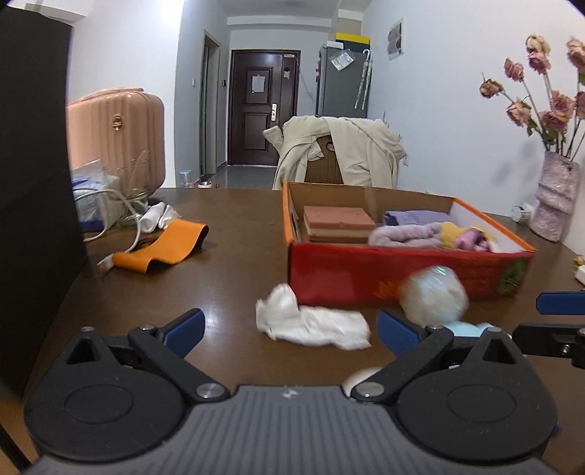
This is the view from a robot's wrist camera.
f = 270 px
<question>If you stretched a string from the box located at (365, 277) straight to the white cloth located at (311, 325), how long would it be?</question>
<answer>Best guess: 2.6 in.</answer>
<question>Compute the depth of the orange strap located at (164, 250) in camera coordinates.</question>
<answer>Somewhere near 12.8 in.</answer>
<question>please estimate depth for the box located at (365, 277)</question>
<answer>It's 9.6 in away.</answer>
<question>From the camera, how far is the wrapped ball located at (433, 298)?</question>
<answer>The depth is 8.0 in.</answer>
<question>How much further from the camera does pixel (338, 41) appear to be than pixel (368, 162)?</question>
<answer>53.3 in more distance.</answer>
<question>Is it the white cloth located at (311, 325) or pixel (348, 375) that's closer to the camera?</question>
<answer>Pixel (348, 375), I think.</answer>
